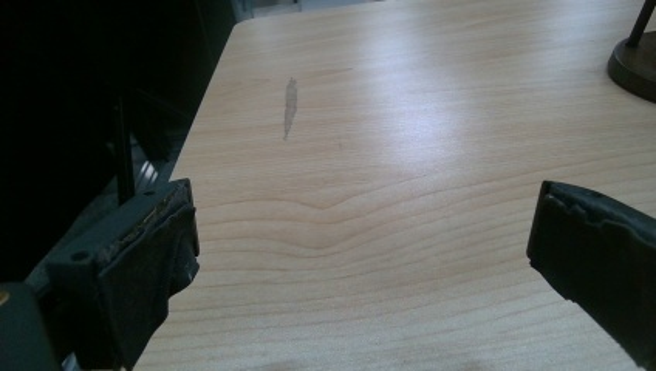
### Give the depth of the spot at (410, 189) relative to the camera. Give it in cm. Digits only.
17.4

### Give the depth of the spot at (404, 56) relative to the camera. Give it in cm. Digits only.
29.7

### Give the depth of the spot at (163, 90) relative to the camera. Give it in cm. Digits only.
126.7

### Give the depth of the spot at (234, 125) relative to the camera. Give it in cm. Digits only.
24.0

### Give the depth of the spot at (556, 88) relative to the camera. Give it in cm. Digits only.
23.1

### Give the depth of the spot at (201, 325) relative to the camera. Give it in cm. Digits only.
13.1

